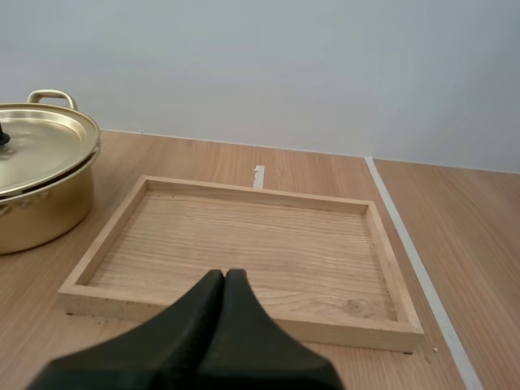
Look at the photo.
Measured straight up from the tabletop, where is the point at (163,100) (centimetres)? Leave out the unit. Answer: 5.6
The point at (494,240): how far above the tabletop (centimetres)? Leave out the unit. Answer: 0.0
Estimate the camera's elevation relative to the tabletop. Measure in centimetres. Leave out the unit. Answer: 22.0
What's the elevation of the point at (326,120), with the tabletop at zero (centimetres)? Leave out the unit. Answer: 5.2
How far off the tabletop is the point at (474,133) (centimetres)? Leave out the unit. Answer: 5.8
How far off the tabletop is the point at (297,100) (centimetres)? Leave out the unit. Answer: 7.6
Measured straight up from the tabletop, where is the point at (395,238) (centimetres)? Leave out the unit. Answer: 0.0
